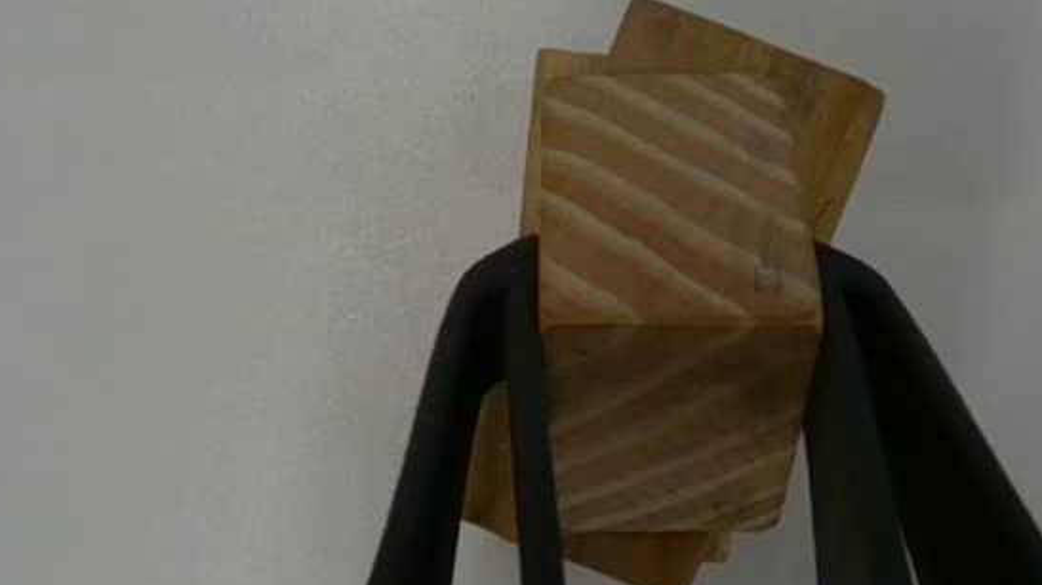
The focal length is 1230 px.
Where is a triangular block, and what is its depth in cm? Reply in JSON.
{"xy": [679, 263], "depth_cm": 11.6}
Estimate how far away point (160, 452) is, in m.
0.170
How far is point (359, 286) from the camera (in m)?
0.169
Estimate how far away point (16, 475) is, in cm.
16.9
